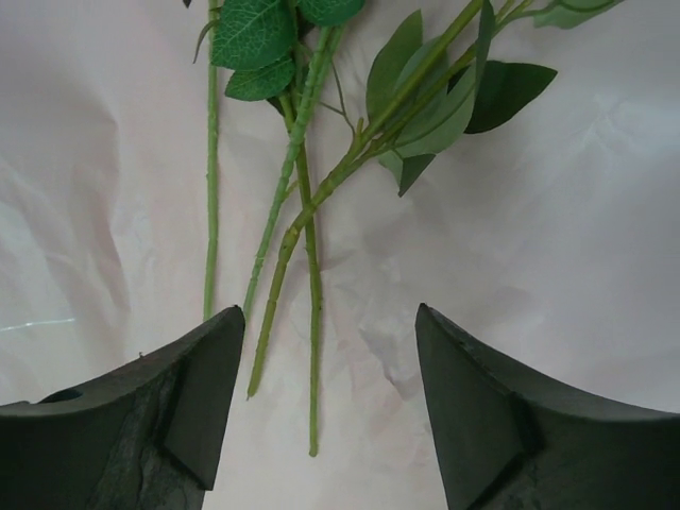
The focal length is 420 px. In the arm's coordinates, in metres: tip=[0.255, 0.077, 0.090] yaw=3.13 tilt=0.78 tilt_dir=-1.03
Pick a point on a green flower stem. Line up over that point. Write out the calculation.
Green flower stem: pixel (303, 169)
Going straight down, the gripper lands at: (396, 269)
Offset right in the picture: about -0.050 m
Offset up in the picture: about 0.049 m
Picture right, in the arm's axes = (cos(yaw), sin(yaw)) = (cos(3.13), sin(3.13)) = (-1.000, 0.012)
Picture up, in the arm's axes = (-sin(yaw), cos(yaw)) = (-0.012, -1.000)
Move = offset right * picture right + offset up * picture up = -0.050 * (-1.000, 0.012) + 0.049 * (-0.012, -1.000) = (0.049, -0.050) m
New position = tip + move = (0.255, 0.077) + (0.049, -0.050) = (0.304, 0.027) m
Distance to move = sqrt(0.049^2 + (-0.050)^2) = 0.070 m
Already lined up (within 0.02 m)? 0.070 >= 0.02, so no
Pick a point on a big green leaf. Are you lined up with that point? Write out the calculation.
Big green leaf: pixel (256, 29)
Going straight down, the gripper lands at: (396, 269)
Offset right in the picture: about -0.049 m
Offset up in the picture: about 0.106 m
Picture right, in the arm's axes = (cos(yaw), sin(yaw)) = (cos(3.13), sin(3.13)) = (-1.000, 0.012)
Picture up, in the arm's axes = (-sin(yaw), cos(yaw)) = (-0.012, -1.000)
Move = offset right * picture right + offset up * picture up = -0.049 * (-1.000, 0.012) + 0.106 * (-0.012, -1.000) = (0.048, -0.107) m
New position = tip + move = (0.255, 0.077) + (0.048, -0.107) = (0.303, -0.030) m
Distance to move = sqrt(0.048^2 + (-0.107)^2) = 0.117 m
Lined up (within 0.02 m)? 0.117 >= 0.02, so no
